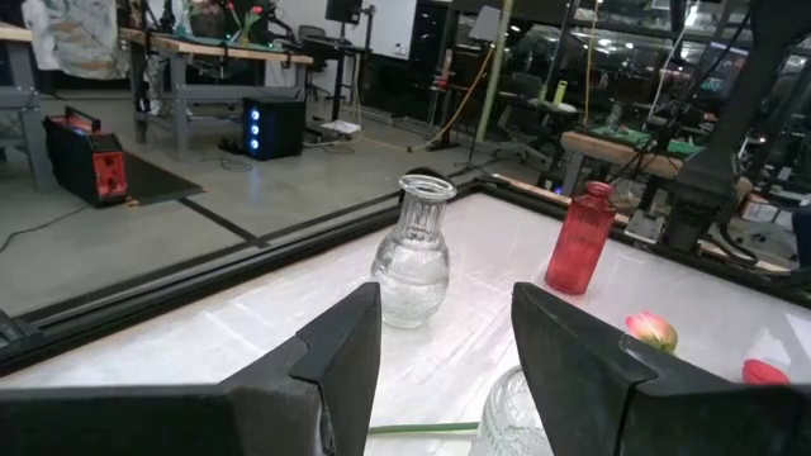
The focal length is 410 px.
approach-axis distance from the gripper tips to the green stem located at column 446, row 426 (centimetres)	12.5
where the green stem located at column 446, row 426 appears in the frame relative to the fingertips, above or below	below
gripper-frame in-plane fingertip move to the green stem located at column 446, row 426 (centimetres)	right: 1.5, then down: 16.9
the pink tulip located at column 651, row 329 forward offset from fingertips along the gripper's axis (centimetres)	23.7
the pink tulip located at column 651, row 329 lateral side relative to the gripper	right
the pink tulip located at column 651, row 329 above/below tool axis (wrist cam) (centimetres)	down: 16.4
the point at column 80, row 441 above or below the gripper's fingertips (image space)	below
